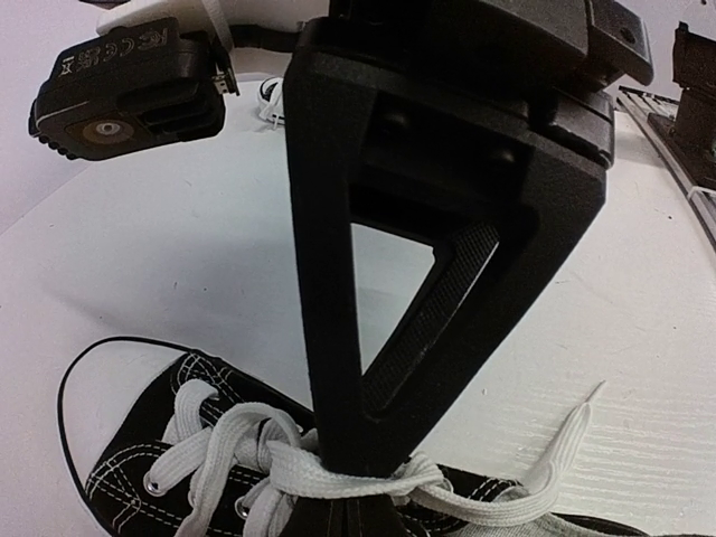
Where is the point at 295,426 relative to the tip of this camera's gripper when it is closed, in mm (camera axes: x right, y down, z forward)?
(-15, -6, 5)

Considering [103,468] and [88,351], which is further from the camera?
[88,351]

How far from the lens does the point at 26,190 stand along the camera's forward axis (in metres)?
0.390

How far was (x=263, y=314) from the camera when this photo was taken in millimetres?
204

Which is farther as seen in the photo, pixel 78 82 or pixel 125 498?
pixel 125 498

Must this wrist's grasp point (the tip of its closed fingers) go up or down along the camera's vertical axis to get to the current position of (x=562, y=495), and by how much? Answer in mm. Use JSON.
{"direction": "down", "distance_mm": 40}

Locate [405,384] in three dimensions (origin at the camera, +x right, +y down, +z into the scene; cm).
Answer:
(1.1, 2.4, 7.3)

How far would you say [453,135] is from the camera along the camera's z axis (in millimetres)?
63

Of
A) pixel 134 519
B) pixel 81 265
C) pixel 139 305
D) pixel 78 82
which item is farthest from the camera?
pixel 81 265

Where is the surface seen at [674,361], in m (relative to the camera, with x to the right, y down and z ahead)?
(0.174, 0.053, 0.146)

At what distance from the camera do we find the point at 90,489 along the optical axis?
0.320ft

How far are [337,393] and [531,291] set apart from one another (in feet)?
0.137

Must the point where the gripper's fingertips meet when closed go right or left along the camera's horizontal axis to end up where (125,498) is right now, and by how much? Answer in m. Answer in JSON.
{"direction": "left", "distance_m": 0.075}

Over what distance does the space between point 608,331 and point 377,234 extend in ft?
0.507

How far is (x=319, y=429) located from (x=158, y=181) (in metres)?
0.360

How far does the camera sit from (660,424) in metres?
0.124

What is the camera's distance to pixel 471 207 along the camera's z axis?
69 mm

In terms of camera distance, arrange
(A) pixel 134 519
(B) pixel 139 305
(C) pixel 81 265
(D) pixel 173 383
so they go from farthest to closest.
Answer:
(C) pixel 81 265, (B) pixel 139 305, (D) pixel 173 383, (A) pixel 134 519

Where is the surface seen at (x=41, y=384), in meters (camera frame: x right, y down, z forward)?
(-0.185, 0.074, 0.170)

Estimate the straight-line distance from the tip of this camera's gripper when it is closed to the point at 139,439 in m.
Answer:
0.073

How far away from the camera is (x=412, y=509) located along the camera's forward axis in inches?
3.38

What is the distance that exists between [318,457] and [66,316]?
233mm

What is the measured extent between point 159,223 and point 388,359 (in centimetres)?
27.5

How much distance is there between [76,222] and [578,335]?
0.425m

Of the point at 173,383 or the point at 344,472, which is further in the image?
the point at 173,383

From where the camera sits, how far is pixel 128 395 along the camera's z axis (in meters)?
0.119

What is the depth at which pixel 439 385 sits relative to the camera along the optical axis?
7.0 cm
